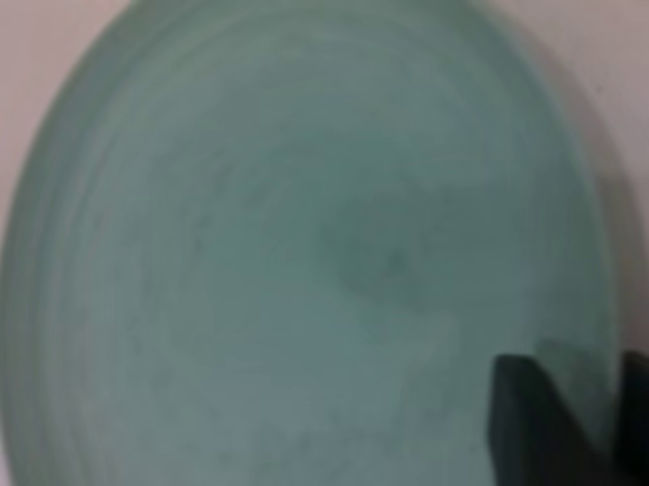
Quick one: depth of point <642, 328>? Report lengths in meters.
About 0.129 meters from the camera.
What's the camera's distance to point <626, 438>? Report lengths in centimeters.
Somewhere near 11.3 centimeters.
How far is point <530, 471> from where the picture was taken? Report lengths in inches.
The depth is 3.4 inches.
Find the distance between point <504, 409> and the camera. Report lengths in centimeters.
Around 11.6 centimeters.
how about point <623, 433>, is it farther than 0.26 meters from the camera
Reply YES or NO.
NO
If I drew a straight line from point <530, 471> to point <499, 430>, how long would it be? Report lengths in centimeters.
Around 3.7 centimeters.
